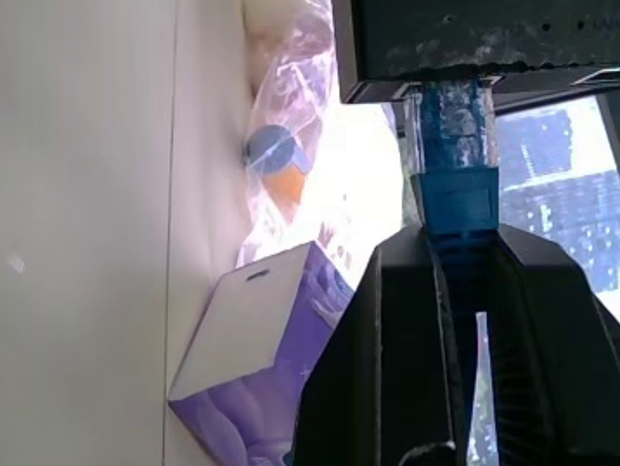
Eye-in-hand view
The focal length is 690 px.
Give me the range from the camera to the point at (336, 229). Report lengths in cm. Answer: 49.1 centimetres.
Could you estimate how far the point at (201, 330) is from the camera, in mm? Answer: 331 millimetres.
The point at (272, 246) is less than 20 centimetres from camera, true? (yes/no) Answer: No.
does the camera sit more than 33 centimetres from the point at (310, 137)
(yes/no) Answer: Yes.
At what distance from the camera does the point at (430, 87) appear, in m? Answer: 0.086 metres.
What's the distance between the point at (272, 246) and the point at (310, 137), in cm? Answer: 7.8 centimetres.
